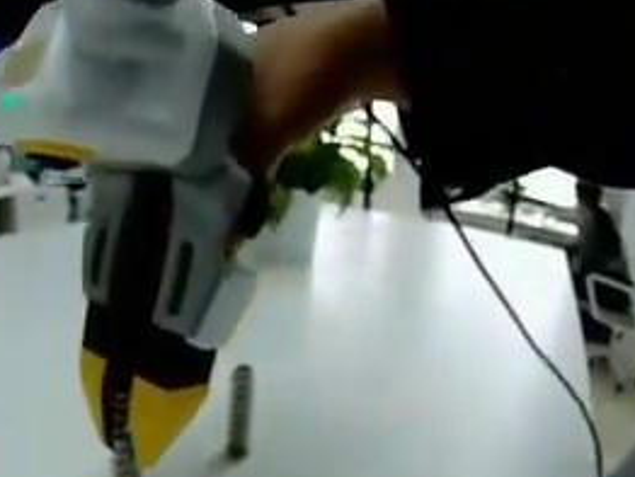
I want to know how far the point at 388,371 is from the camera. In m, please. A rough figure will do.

Roughly 0.46m

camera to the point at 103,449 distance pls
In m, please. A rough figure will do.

Roughly 0.28m

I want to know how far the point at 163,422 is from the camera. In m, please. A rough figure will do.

Roughly 0.19m

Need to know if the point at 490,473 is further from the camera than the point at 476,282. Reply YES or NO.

NO

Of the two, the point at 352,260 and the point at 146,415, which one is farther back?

The point at 352,260

